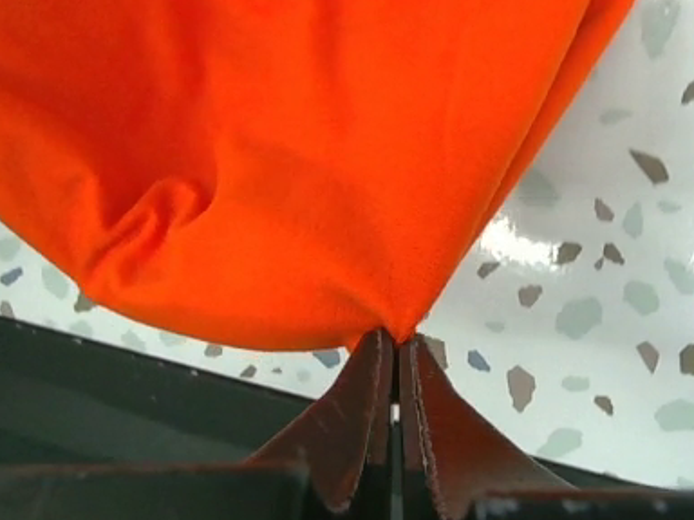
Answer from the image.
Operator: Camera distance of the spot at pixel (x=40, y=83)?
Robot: About 0.212 metres from the camera.
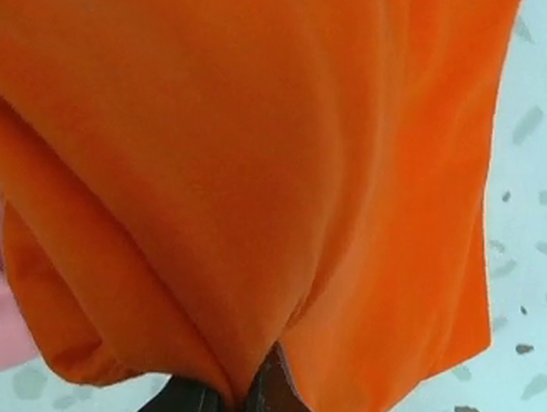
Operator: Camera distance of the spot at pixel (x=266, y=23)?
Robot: About 0.154 metres from the camera.
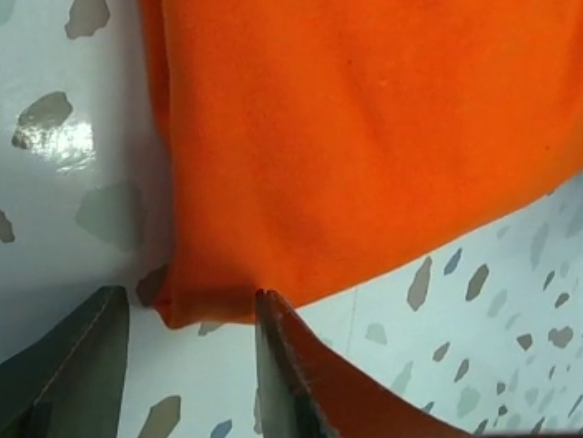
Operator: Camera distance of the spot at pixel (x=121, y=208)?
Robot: About 0.142 metres from the camera.
